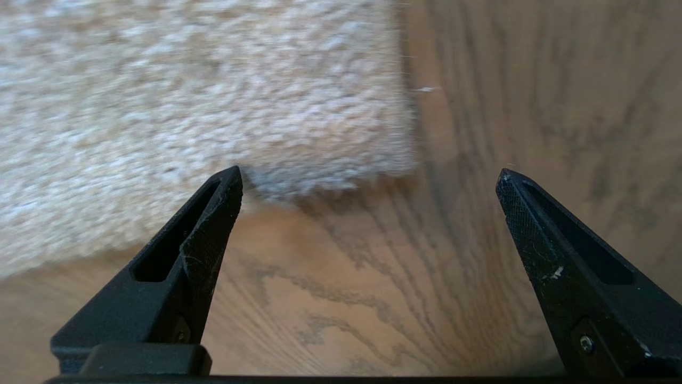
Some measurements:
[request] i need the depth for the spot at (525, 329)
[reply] 29.6 centimeters
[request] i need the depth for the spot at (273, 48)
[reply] 10.2 centimeters
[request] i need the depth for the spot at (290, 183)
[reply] 13.6 centimeters
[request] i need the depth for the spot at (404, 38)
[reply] 11.3 centimeters
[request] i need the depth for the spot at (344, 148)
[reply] 12.7 centimeters
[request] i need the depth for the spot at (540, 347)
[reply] 32.8 centimeters
